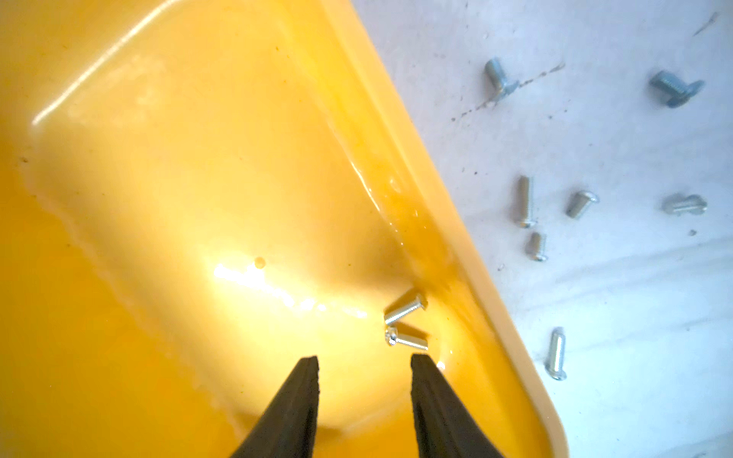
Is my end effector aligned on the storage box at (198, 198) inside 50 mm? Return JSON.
{"result": false}
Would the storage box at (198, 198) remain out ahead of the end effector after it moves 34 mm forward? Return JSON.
{"result": true}
